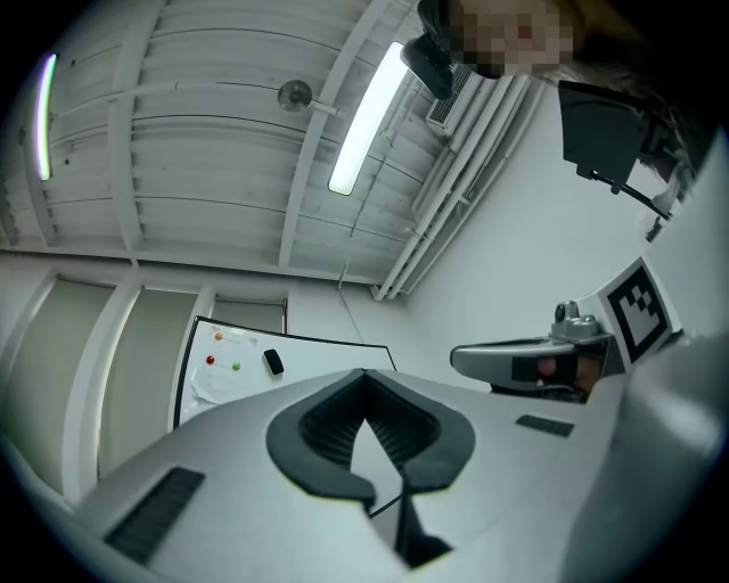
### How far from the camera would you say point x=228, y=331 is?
628 mm or so.

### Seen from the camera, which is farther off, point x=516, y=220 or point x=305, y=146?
Point x=516, y=220 lies farther out.

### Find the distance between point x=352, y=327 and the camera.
The camera is 1752 mm from point x=352, y=327.

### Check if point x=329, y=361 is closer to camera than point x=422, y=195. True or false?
true

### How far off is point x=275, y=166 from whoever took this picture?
It's roughly 1163 mm from the lens.

